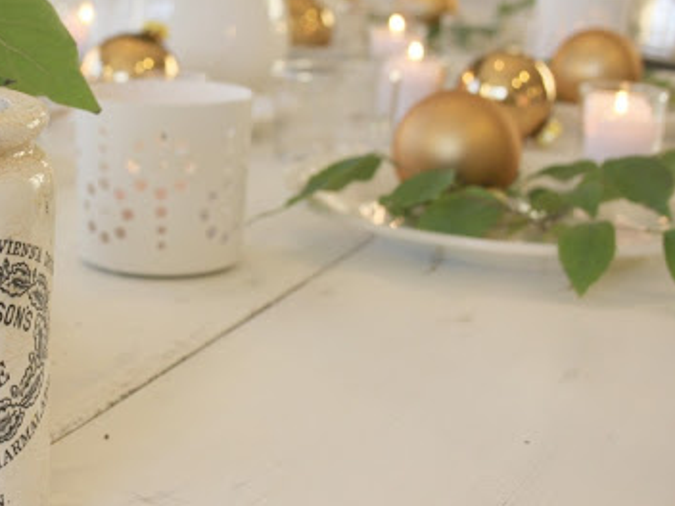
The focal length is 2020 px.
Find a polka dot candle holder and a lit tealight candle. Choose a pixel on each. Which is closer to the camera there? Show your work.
Polka dot candle holder: at (163, 177), depth ~ 81.2 cm
Lit tealight candle: at (622, 119), depth ~ 102.0 cm
Compare the depths: 81.2 < 102.0
Answer: polka dot candle holder
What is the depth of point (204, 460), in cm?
64.4
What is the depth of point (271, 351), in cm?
73.7
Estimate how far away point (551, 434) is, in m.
0.669
